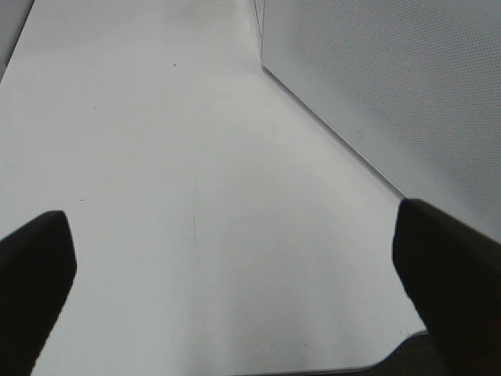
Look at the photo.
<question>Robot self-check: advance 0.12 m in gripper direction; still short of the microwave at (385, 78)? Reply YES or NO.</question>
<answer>YES</answer>
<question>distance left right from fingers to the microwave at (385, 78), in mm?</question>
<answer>136 mm to the right</answer>
